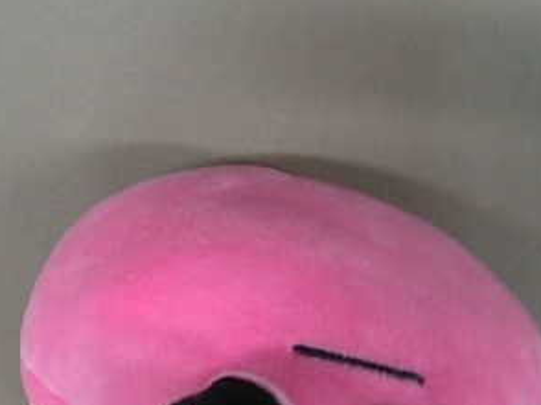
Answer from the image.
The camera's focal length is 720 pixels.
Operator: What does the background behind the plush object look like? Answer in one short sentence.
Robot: It is a plain, grayish-beige surface with soft shadows.
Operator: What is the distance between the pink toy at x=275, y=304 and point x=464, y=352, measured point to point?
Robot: It's about 5.1 centimeters.
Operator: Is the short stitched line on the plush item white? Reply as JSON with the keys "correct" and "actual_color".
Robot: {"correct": false, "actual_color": "black"}
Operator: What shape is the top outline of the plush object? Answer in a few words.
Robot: Rounded and curved
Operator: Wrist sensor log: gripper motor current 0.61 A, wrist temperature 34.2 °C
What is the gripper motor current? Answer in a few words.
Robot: 0.61 A
